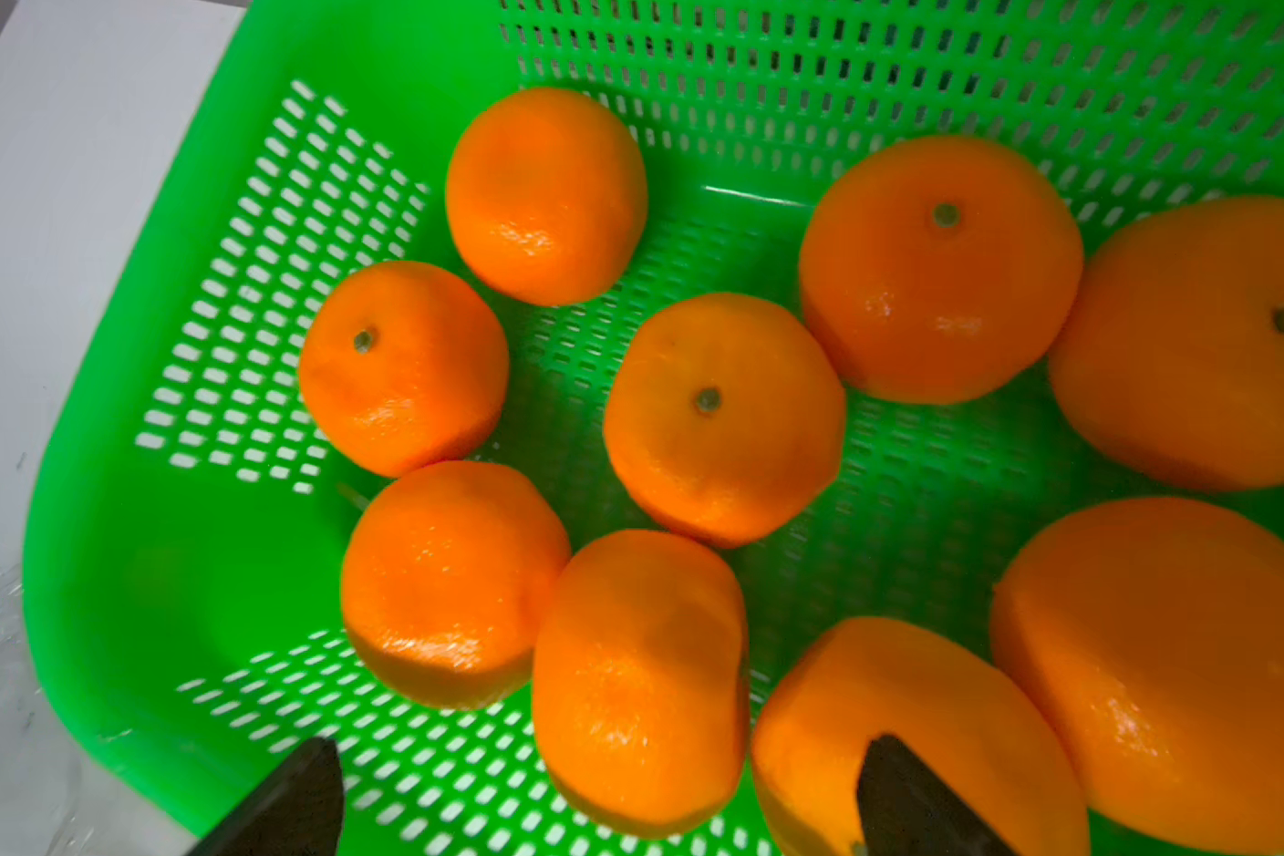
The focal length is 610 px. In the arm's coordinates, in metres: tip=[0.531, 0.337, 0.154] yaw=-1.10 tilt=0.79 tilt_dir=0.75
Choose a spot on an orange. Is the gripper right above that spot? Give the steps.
Orange: pixel (1196, 658)
Spot straight below the gripper: (666, 712)
Offset right in the picture ≈ 0.115 m
Offset up in the picture ≈ 0.013 m
Picture right, in the arm's axes = (cos(yaw), sin(yaw)) = (cos(-1.10), sin(-1.10)) = (0.454, -0.891)
Picture up, in the arm's axes = (-sin(yaw), cos(yaw)) = (0.891, 0.454)
Move = offset right × picture right + offset up × picture up = 0.115 × (0.454, -0.891) + 0.013 × (0.891, 0.454) = (0.064, -0.097) m
New position = tip + move = (0.531, 0.337) + (0.064, -0.097) = (0.595, 0.240) m
Length of the move = √(0.064² + (-0.097)²) = 0.116 m
Lined up (within 0.02 m)? 0.116 ≥ 0.02, so no
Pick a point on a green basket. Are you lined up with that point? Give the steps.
Green basket: pixel (1196, 39)
Spot straight below the gripper: (666, 712)
Offset right in the picture ≈ 0.135 m
Offset up in the picture ≈ 0.147 m
Picture right, in the arm's axes = (cos(yaw), sin(yaw)) = (cos(-1.10), sin(-1.10)) = (0.454, -0.891)
Picture up, in the arm's axes = (-sin(yaw), cos(yaw)) = (0.891, 0.454)
Move = offset right × picture right + offset up × picture up = 0.135 × (0.454, -0.891) + 0.147 × (0.891, 0.454) = (0.192, -0.054) m
New position = tip + move = (0.531, 0.337) + (0.192, -0.054) = (0.723, 0.283) m
Length of the move = √(0.192² + (-0.054)²) = 0.199 m
Lined up (within 0.02 m)? 0.199 ≥ 0.02, so no
